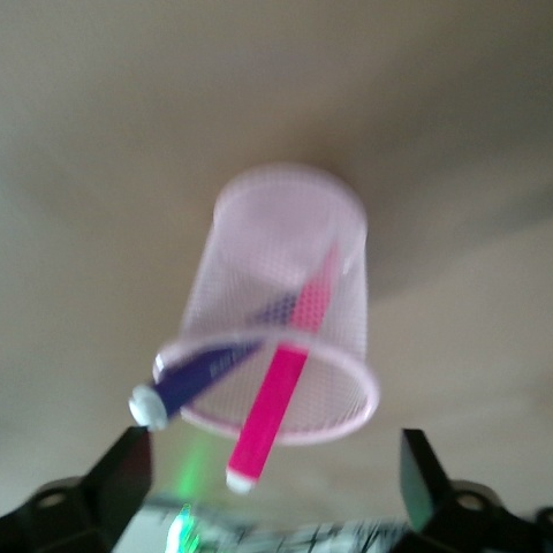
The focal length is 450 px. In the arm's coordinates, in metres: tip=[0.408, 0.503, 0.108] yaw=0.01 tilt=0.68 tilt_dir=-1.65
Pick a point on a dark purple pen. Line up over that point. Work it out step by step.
Dark purple pen: pixel (196, 378)
Spot straight below the gripper: (303, 243)
Offset right in the image ≈ -0.036 m
Offset up in the image ≈ 0.005 m (measured in the arm's xy plane; from this camera angle, the point appears below the landing spot)
Image right, in the arm's axes = (cos(yaw), sin(yaw)) = (cos(0.01), sin(0.01)) = (1.000, 0.010)
Image up, in the arm's axes = (-sin(yaw), cos(yaw)) = (-0.010, 1.000)
Move = offset right × image right + offset up × image up = -0.036 × (1.000, 0.010) + 0.005 × (-0.010, 1.000) = (-0.036, 0.005) m
New position = tip + move = (0.408, 0.503) + (-0.036, 0.005) = (0.372, 0.508) m
Length of the move = √((-0.036)² + 0.005²) = 0.036 m
Already lined up (within 0.02 m)? 0.036 ≥ 0.02, so no
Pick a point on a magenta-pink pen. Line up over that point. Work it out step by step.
Magenta-pink pen: pixel (273, 414)
Spot straight below the gripper: (303, 243)
Offset right in the image ≈ -0.007 m
Offset up in the image ≈ -0.026 m
Image right, in the arm's axes = (cos(yaw), sin(yaw)) = (cos(0.01), sin(0.01)) = (1.000, 0.010)
Image up, in the arm's axes = (-sin(yaw), cos(yaw)) = (-0.010, 1.000)
Move = offset right × image right + offset up × image up = -0.007 × (1.000, 0.010) + (-0.026) × (-0.010, 1.000) = (-0.007, -0.026) m
New position = tip + move = (0.408, 0.503) + (-0.007, -0.026) = (0.401, 0.477) m
Length of the move = √((-0.007)² + (-0.026)²) = 0.027 m
Already lined up (within 0.02 m)? 0.027 ≥ 0.02, so no
